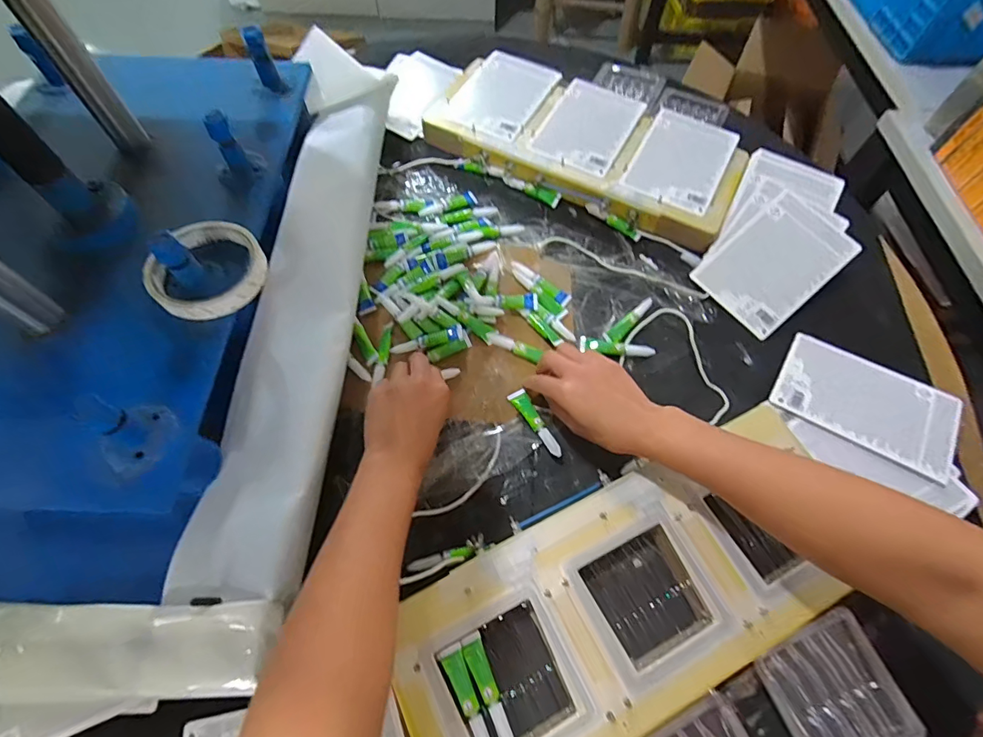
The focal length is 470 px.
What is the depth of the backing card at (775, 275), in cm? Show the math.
Endpoints: (723, 308), (824, 216)
Real size ≈ 16.6 cm
Size in the image = sqrt((824 - 723)^2 + (308 - 216)^2) = 137 px
Distance from the camera = focal length * real size / size in the image = 470 * 16.6 / 137 = 56.9 cm
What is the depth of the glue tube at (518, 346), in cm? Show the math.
Endpoints: (488, 335), (541, 358)
Real size ≈ 6.5 cm
Size in the image = sqrt((541 - 488)^2 + (358 - 335)^2) = 58 px
Distance from the camera = focal length * real size / size in the image = 470 * 6.5 / 58 = 52.7 cm
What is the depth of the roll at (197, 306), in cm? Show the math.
Endpoints: (142, 271), (268, 271)
Real size ≈ 10.4 cm
Size in the image = 268 - 142 = 126 px
Distance from the camera = focal length * real size / size in the image = 470 * 10.4 / 126 = 38.8 cm
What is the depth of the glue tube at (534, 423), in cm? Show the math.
Endpoints: (514, 391), (559, 458)
Real size ≈ 8.4 cm
Size in the image = sqrt((559 - 514)^2 + (458 - 391)^2) = 81 px
Distance from the camera = focal length * real size / size in the image = 470 * 8.4 / 81 = 48.7 cm
